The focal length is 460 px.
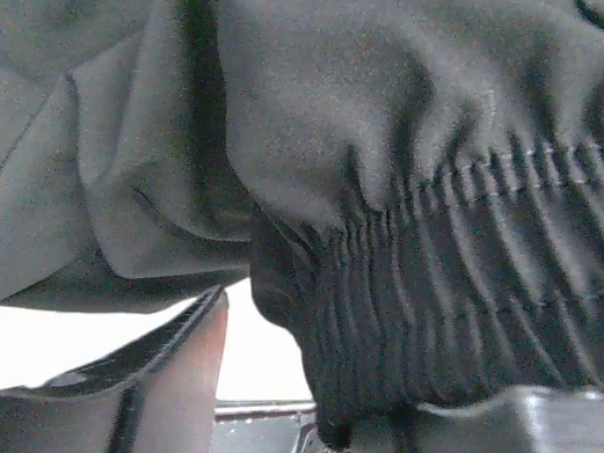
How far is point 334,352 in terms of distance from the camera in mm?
88

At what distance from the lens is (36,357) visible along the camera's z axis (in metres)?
0.244

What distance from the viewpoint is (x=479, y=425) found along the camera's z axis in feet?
0.101

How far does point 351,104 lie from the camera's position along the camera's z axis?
0.088m

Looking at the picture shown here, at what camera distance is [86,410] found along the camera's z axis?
0.135 ft

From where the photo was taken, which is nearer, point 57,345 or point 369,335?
point 369,335

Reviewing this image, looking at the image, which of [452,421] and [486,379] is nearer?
[452,421]

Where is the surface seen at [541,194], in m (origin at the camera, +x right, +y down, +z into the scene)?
(0.041, -0.005, 0.077)

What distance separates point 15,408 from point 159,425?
0.081 ft

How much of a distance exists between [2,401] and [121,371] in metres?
0.046

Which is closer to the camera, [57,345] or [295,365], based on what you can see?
[57,345]

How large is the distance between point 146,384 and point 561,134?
8.2 cm

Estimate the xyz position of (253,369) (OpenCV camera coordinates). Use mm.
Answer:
(-40, 118, 370)

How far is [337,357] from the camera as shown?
0.087 meters

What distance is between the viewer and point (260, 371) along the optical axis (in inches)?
14.86

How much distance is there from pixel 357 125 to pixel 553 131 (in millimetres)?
35

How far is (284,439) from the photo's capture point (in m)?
0.415

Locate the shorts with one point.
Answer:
[395, 137]
